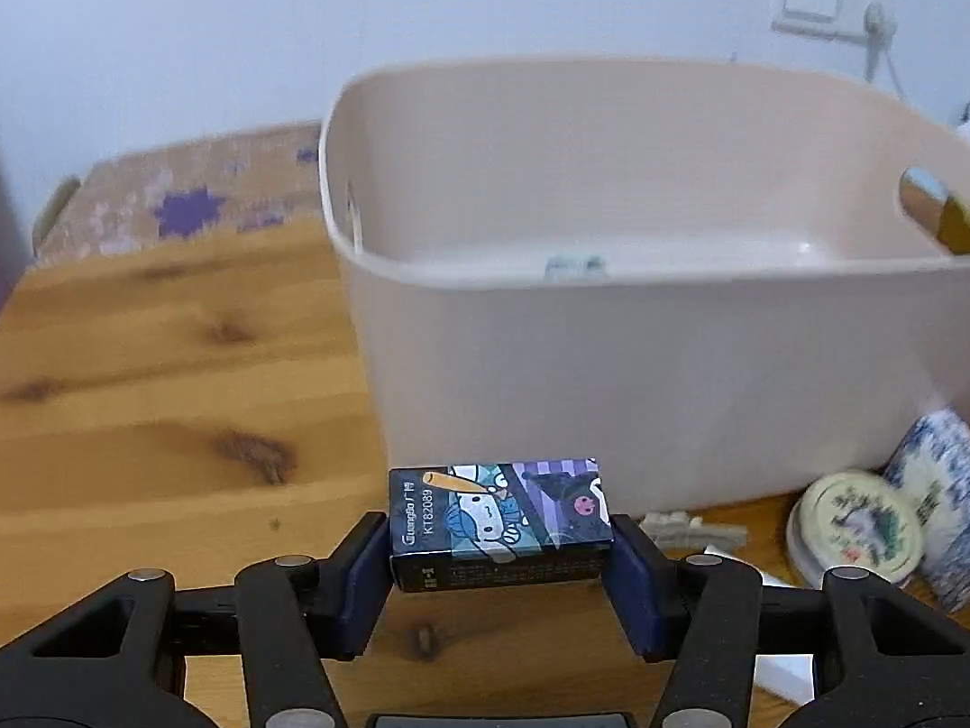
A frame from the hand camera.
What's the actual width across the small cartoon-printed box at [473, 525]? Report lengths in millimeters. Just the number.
27
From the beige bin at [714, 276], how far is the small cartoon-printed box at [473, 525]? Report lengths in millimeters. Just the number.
81
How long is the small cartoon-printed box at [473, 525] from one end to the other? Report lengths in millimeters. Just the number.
46
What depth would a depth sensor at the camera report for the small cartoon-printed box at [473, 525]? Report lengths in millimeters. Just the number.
140
